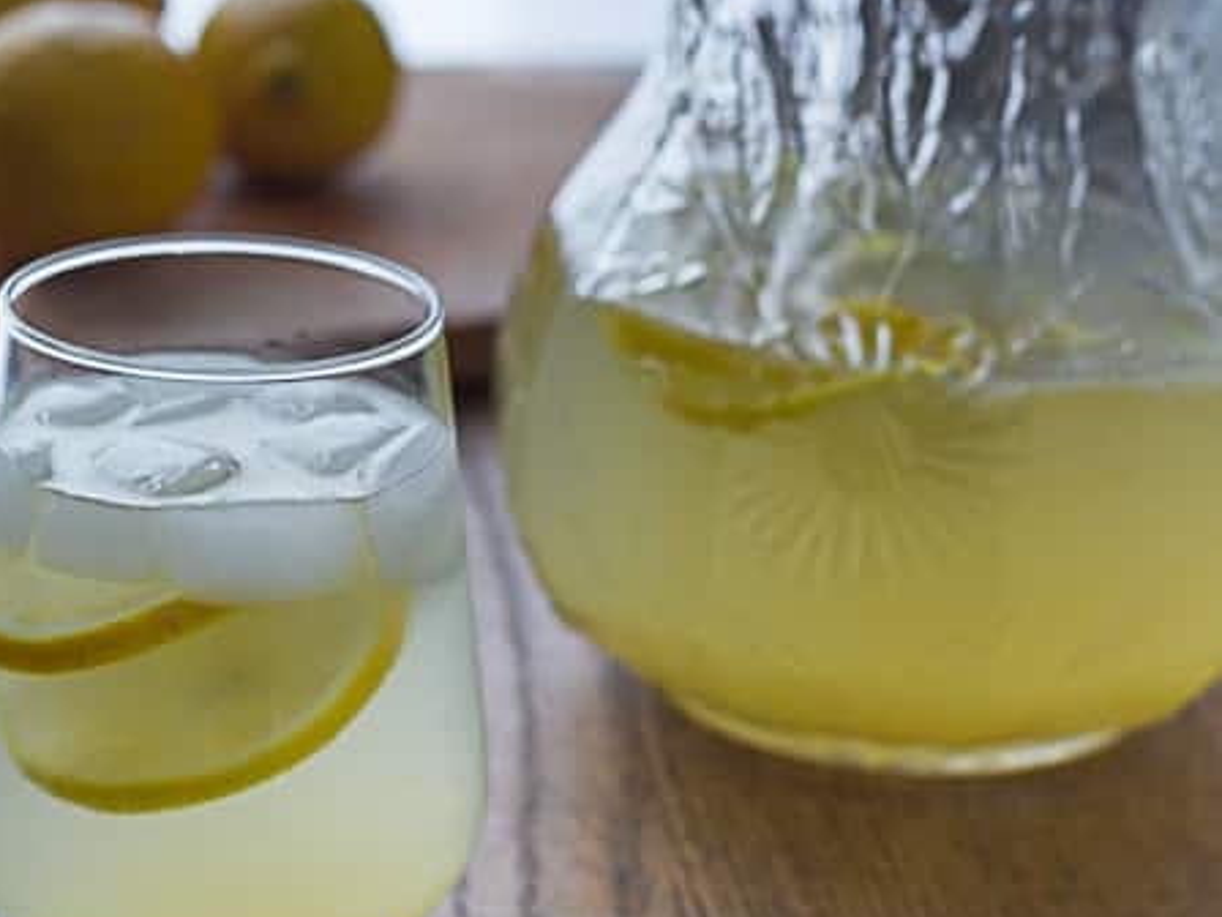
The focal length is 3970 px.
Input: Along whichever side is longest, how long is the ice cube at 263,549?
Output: The length of the ice cube at 263,549 is about 31 mm.
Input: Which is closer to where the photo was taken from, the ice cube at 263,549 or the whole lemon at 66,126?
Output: Of the ice cube at 263,549 and the whole lemon at 66,126, the lower depth value goes to the ice cube.
